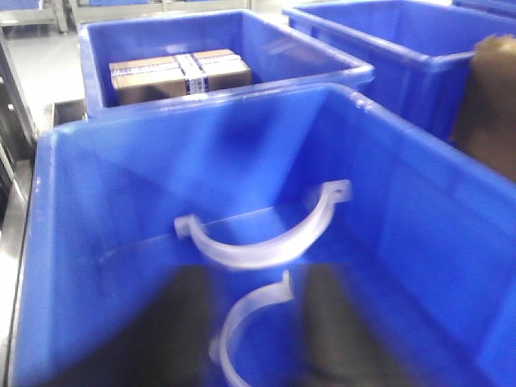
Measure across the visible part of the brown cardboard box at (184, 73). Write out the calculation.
True span: about 25.5 cm
Edges: (113, 84), (247, 65)
Span in the image = sqrt((247 - 113)^2 + (84 - 65)^2) = 135 px
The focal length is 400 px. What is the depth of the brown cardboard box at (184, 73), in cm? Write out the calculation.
Distance = focal length * true span / span in the image = 400 * 25.5 / 135 = 75.6 cm
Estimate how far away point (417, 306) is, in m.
0.40
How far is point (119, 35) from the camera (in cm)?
80.9
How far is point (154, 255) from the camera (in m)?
0.47
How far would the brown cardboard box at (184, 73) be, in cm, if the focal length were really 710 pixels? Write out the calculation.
Distance = focal length * true span / span in the image = 710 * 25.5 / 135 = 134.1 cm
